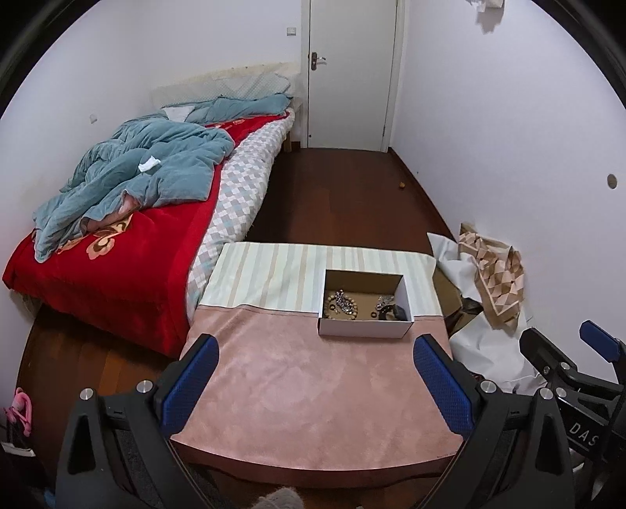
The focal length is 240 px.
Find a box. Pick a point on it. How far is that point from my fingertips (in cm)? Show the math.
Where the fingertips would meet: at (314, 328), depth ≈ 13.1 cm
Box: at (364, 287), depth ≈ 53.5 cm
Forward = object depth - fingertip depth = 53.5 - 13.1 = 40.4 cm
Right of the fingertips ≈ 11.1 cm
Down from the fingertips ≈ 1.4 cm
Distance = sqrt(forward^2 + right^2 + down^2) = sqrt(40.4^2 + 11.1^2 + 1.4^2) = 41.9 cm
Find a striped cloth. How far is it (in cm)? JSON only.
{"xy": [268, 276], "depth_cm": 57.4}
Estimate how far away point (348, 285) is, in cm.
53.5
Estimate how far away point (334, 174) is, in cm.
190.0
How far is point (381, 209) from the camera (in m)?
1.573
